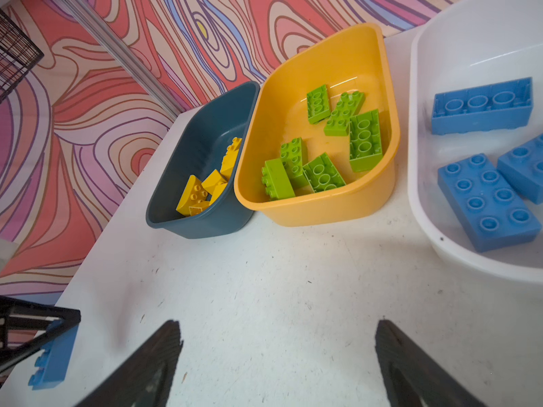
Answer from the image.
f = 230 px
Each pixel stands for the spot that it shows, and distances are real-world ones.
The distance from the point at <360, 185> to the point at <473, 78> is 19 cm.
Between the point at <360, 185> and the point at <320, 151>, the object deeper in the scene is the point at <320, 151>.
The camera is separated from the point at <210, 77> by 60 cm.
The estimated distance from the point at <364, 128> to the point at <277, 354> is 23 cm.
Comparing how far the point at <364, 128> and the point at <277, 354> are from the camera, the nearer is the point at <277, 354>.
The depth of the point at <473, 78> is 23 cm.
The Euclidean distance from the point at <210, 77> to the point at <103, 361> measures 59 cm.
